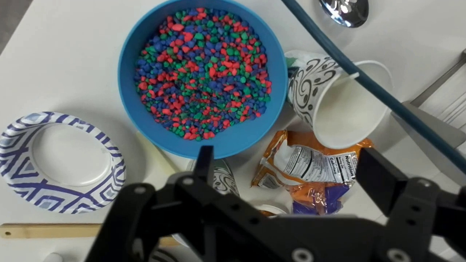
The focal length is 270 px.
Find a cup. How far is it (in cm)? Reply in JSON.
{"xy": [332, 102], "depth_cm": 28.0}
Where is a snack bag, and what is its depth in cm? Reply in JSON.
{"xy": [308, 167], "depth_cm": 33.4}
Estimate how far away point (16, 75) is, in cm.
32.0
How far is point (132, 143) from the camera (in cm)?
37.1
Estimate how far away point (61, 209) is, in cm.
36.9
